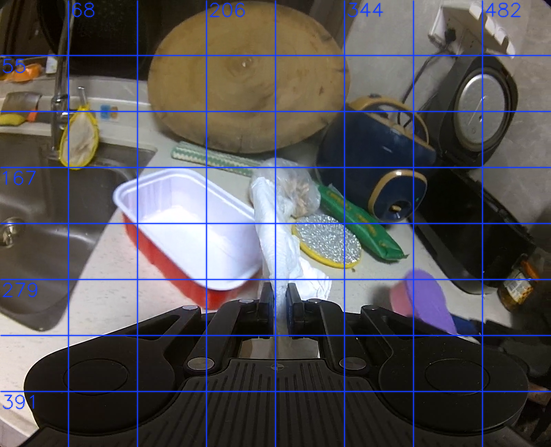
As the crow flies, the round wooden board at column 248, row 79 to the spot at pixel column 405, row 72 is 36.8 centimetres.
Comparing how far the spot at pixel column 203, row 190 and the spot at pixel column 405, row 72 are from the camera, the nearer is the spot at pixel column 203, row 190.
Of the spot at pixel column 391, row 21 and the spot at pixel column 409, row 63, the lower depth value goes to the spot at pixel column 391, row 21.
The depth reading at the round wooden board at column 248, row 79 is 42.3 centimetres.
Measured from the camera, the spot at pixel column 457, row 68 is 39.1 centimetres away.
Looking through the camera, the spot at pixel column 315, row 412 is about 4.3 centimetres away.
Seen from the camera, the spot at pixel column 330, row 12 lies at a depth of 43.7 centimetres.
